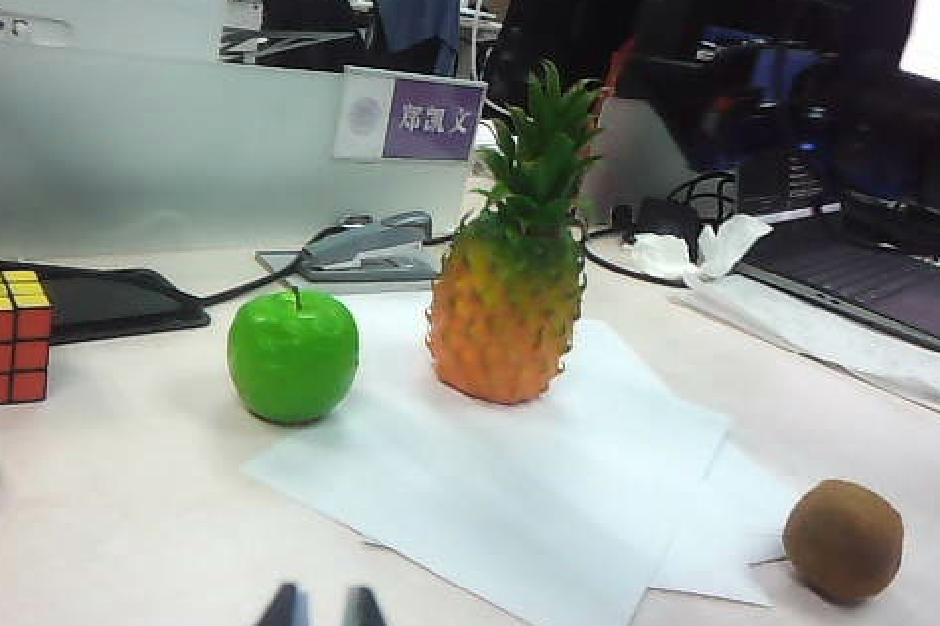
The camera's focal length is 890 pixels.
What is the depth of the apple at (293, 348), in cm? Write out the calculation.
Physical span ≈ 7.9 cm
Edge pixels: (293, 289), (293, 421)
Span in pixels = 421 - 289 = 132 px
Depth = focal length × physical span / span in pixels = 890 × 7.9 / 132 = 53.3 cm
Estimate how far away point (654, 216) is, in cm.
114.4
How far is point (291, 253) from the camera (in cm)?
80.6
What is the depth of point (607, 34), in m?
1.231
